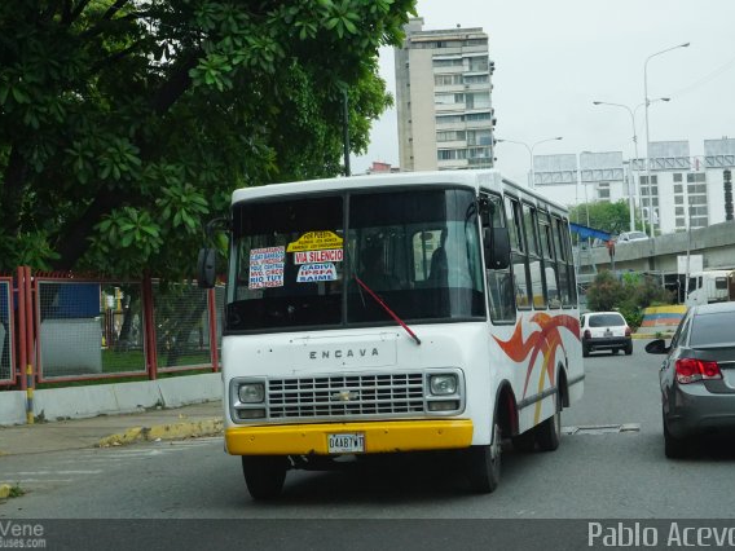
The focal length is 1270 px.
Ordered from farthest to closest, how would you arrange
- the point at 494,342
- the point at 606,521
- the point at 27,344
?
the point at 27,344, the point at 494,342, the point at 606,521

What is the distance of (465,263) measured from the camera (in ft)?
32.8

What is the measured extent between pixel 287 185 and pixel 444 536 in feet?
11.4

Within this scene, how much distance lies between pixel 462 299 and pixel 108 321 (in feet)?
40.5

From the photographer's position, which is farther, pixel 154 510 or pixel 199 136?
pixel 199 136

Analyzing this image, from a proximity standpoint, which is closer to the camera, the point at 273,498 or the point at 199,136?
the point at 273,498

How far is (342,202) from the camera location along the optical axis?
1026 centimetres

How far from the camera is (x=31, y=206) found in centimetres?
2149

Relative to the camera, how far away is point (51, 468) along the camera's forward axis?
14011mm

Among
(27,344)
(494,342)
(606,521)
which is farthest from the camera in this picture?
(27,344)

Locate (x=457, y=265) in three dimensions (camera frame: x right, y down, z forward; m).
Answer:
(0.71, -0.08, 9.98)

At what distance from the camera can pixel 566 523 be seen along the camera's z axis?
8600 millimetres

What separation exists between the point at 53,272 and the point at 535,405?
10.3 meters

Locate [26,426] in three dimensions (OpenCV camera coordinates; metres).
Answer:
(-4.94, 2.19, 18.47)

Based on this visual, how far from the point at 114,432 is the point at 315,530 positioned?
939 cm

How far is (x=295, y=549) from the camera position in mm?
8040

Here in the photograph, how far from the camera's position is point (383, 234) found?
33.2 ft

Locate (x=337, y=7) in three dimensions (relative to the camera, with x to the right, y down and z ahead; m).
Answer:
(-0.43, -3.76, 17.84)

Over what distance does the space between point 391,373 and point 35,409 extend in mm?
10692

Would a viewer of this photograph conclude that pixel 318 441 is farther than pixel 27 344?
No

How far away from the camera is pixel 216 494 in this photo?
11.2 m

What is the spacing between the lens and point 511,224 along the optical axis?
468 inches

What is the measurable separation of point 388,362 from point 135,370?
1299 centimetres
